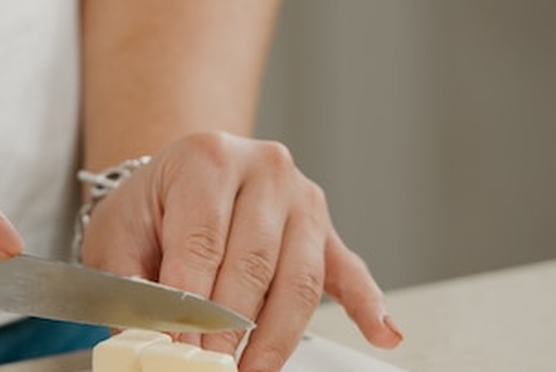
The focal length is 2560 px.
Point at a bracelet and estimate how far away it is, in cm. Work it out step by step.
Pixel: (99, 195)
Opposite edges: (74, 262), (130, 158)
Span in the image = √((130 − 74)² + (262 − 158)²) = 118 px
Real span ≈ 5.0 cm
Distance = focal length × real span / span in the image = 2560 × 5.0 / 118 = 108.5 cm
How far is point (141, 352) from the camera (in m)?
0.905
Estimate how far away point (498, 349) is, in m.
1.034
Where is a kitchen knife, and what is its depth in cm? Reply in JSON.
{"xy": [48, 284], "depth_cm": 93.8}
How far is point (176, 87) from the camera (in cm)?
110.5
